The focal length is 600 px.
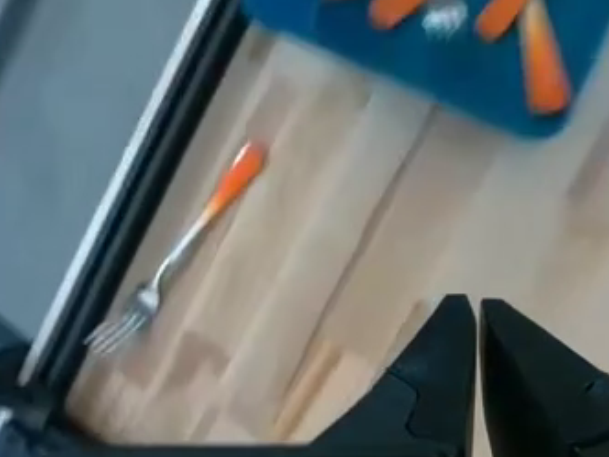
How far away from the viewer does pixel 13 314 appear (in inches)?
65.26

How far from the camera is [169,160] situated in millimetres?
414

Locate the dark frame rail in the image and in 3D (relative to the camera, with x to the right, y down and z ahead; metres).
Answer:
(131,232), at (-0.112, 0.002, 0.426)

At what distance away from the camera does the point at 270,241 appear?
0.395 m

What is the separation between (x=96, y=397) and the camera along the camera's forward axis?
0.453 metres

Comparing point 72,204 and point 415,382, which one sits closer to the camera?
point 415,382

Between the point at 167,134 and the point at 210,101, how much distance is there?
0.035 metres

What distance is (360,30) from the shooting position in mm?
364

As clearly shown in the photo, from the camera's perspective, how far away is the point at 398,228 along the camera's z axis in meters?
0.359

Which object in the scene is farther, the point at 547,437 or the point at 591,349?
the point at 591,349

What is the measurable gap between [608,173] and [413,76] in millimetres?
128

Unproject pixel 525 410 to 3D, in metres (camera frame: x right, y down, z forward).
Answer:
(0.027, 0.023, 0.070)

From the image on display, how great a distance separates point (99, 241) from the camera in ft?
1.410

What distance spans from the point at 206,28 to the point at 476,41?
17.0 centimetres

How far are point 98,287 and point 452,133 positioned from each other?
10.34 inches

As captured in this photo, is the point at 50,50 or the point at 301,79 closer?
the point at 301,79

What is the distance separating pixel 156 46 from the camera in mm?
1462

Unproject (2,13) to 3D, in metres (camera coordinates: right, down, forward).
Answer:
(-0.748, -0.545, 1.660)
